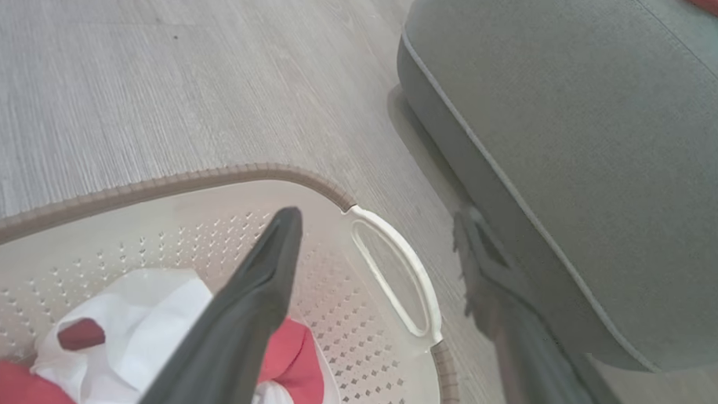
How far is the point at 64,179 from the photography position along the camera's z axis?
37.6cm

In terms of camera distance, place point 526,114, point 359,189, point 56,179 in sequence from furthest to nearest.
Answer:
point 359,189 > point 526,114 > point 56,179

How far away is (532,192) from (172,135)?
0.43m

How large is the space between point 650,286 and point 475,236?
0.39m

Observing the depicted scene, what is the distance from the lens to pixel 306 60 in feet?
2.01

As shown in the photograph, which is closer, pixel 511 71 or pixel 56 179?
pixel 56 179

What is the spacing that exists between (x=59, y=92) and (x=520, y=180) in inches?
20.75

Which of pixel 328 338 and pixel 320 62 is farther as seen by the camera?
pixel 320 62

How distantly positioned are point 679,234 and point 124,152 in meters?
0.56

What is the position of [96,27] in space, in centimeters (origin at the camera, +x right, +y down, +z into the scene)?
(-32.8, -21.8, 47.4)

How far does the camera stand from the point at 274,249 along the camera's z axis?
0.09 metres

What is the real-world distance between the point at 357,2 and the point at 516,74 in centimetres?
48.3

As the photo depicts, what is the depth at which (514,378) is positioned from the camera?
7.0 centimetres

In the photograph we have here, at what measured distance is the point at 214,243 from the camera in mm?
318

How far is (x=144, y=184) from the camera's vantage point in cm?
24.3

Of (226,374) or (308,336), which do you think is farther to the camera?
(308,336)

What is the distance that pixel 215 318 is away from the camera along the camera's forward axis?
2.97 inches

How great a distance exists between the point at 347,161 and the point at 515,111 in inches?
9.14

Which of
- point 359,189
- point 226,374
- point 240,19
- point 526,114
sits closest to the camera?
point 226,374

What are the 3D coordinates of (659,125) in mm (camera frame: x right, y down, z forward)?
(285, -71, 333)

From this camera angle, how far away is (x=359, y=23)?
73.6 cm

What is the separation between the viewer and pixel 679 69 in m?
0.32

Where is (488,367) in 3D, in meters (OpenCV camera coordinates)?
(0.157, 0.200, 0.466)
